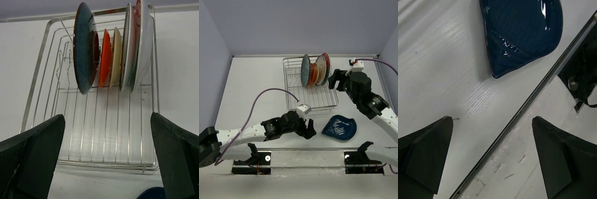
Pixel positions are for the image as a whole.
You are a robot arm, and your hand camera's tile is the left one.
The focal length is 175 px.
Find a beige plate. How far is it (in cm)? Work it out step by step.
Position in the image: (115, 56)
Opposite edges: (113, 85), (118, 29)
Apparent size = √((118 - 113)² + (85 - 29)²) = 56 px
True size ≈ 12.9 cm
Distance from the camera = focal length · true size / apparent size = 175 · 12.9 / 56 = 40.3 cm
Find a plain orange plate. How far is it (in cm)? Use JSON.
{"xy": [105, 58], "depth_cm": 37.9}
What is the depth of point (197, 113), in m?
0.42
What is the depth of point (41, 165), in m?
0.10
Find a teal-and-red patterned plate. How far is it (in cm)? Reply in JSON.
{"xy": [84, 49], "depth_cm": 34.6}
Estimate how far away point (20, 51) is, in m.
0.64
